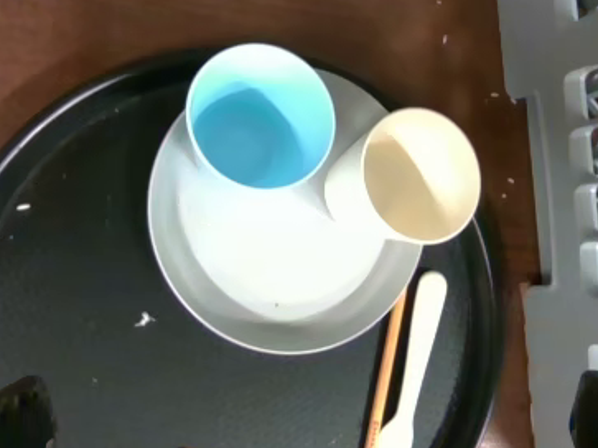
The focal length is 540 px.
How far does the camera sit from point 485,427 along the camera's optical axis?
380 millimetres

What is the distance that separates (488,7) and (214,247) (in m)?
0.298

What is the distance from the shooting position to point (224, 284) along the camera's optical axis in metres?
0.351

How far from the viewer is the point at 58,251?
32.5cm

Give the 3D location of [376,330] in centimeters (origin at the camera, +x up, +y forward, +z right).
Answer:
(-7.5, 37.9, 5.5)

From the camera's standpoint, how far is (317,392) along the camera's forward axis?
0.364 meters

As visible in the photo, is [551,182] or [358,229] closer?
[358,229]

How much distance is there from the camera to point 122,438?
0.329 metres

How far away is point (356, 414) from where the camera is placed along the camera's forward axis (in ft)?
1.217

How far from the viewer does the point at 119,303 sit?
0.333m

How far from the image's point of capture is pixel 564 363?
1.225ft

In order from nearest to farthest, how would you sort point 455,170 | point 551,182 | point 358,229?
1. point 455,170
2. point 358,229
3. point 551,182

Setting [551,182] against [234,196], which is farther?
[551,182]

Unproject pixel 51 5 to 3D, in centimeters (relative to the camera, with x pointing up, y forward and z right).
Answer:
(13.7, 33.7, -15.5)

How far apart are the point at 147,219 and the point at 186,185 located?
1.45 inches

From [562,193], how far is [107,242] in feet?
1.027

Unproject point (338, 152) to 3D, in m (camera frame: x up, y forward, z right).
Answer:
(0.051, 0.377, 0.028)

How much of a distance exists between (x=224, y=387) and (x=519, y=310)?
23.6 cm

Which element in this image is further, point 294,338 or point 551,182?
point 551,182

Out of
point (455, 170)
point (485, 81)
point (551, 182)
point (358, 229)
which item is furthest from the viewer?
point (485, 81)

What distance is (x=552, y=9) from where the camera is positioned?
387mm

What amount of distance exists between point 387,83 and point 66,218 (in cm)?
24.3

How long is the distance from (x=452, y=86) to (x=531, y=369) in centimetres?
22.8
